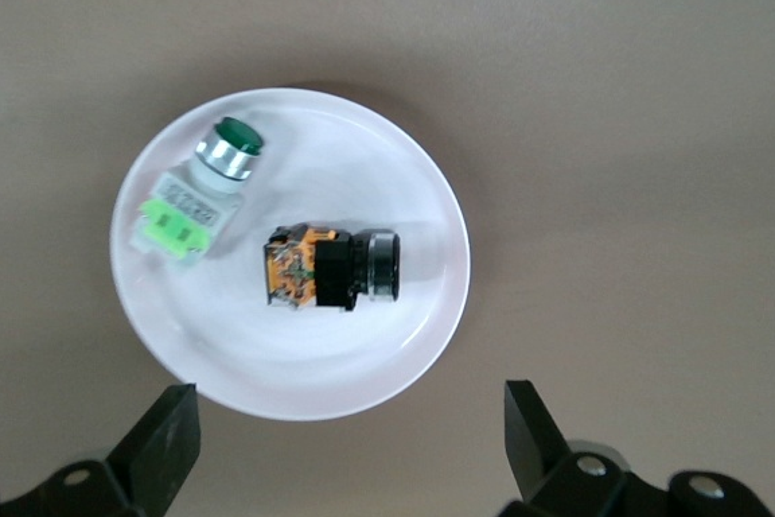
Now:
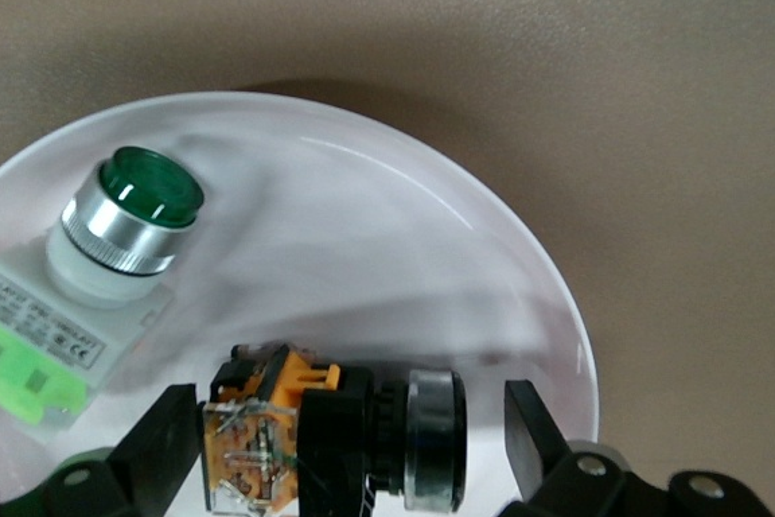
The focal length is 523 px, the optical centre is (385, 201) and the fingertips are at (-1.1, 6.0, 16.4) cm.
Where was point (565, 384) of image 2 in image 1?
[452, 241]
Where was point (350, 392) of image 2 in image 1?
[341, 239]
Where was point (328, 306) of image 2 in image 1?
[328, 201]
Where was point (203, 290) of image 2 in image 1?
[261, 194]
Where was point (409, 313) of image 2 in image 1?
[371, 204]
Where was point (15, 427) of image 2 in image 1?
[166, 266]
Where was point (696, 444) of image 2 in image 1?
[534, 278]
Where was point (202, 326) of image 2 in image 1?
[260, 216]
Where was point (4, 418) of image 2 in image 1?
[162, 260]
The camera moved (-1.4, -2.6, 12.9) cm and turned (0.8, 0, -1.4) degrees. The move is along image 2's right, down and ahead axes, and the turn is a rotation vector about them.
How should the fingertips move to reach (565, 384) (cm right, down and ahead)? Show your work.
In image 1: (452, 241)
Lens distortion: small
Without the rotation = (452, 241) rotated by (-0.8, 0, 1.4) degrees = (451, 250)
Shift in y = 250 - 384 = -134 px
Pixels from centre = 250 - 201 = 49 px
Depth = (focal length × move down - pixels from centre × move ahead) / shift = (523 × (-2.6) - 49 × 12.9) / (-134) = (-1359.8 - 632.1) / (-134) = -1991.9 / (-134) = 14.9 cm
Right of the camera = (x - centre x) × depth / focal length = (565 - 385) × 14.9 / 523 = 5.1 cm
Down from the camera = (y - centre y) × depth / focal length = (384 - 201) × 14.9 / 523 = 5.2 cm
From the fingertips = (right, down, depth) - fingertips = (5.1, 5.2, 14.9) - (-1.1, 6.0, 16.4) = (6.2, -0.8, -1.5) cm
If I closed now, would that point be between the fingertips? no
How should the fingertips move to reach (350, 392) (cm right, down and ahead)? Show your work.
In image 1: (341, 239)
Lens distortion: small
Without the rotation = (341, 239) rotated by (-0.8, 0, 1.4) degrees = (340, 245)
Shift in y = 245 - 392 = -147 px
Pixels from centre = 245 - 201 = 44 px
Depth = (focal length × move down - pixels from centre × move ahead) / shift = (523 × (-2.6) - 44 × 12.9) / (-147) = (-1359.8 - 567.6) / (-147) = -1927.4 / (-147) = 13.1 cm
Right of the camera = (x - centre x) × depth / focal length = (350 - 385) × 13.1 / 523 = -0.9 cm
Down from the camera = (y - centre y) × depth / focal length = (392 - 201) × 13.1 / 523 = 4.8 cm
From the fingertips = (right, down, depth) - fingertips = (-0.9, 4.8, 13.1) - (-1.1, 6.0, 16.4) = (0.2, -1.2, -3.3) cm
If I closed now, would that point be between the fingertips? maybe
